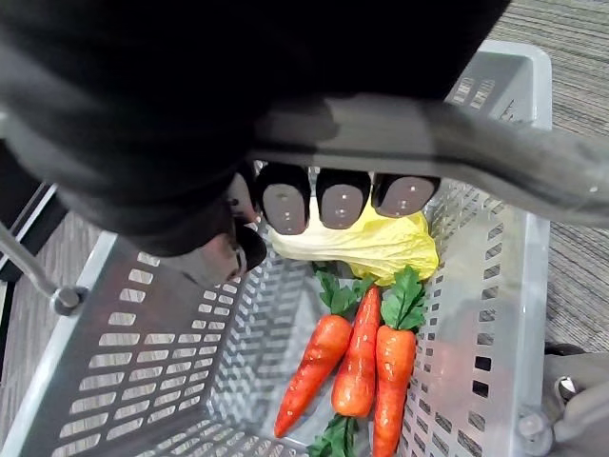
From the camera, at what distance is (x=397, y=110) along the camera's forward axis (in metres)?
0.06

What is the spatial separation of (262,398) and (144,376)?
0.14 m

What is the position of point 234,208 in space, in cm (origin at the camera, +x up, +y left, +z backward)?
(1.0, 1.9, -8.9)

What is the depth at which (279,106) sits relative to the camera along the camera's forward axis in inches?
2.41

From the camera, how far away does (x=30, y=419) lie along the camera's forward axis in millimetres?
158

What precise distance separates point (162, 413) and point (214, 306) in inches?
4.38

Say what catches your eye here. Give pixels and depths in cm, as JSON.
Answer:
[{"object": "basket", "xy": [144, 382], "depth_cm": 24.3}, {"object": "pale yellow leafy vegetable", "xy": [366, 243], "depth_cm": 28.8}]

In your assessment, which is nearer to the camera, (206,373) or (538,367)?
(538,367)

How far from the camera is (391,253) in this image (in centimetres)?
28.5

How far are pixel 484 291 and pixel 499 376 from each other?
53 millimetres

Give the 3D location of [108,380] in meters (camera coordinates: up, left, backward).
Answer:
(-0.101, 0.136, -0.206)

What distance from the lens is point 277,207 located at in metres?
0.09

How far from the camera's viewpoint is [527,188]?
0.07 meters

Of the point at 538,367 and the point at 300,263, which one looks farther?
the point at 300,263

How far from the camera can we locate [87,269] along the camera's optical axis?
7.47 inches

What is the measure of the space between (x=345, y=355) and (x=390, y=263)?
0.11 meters

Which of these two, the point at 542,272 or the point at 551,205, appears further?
the point at 542,272

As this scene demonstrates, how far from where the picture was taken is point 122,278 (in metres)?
0.20
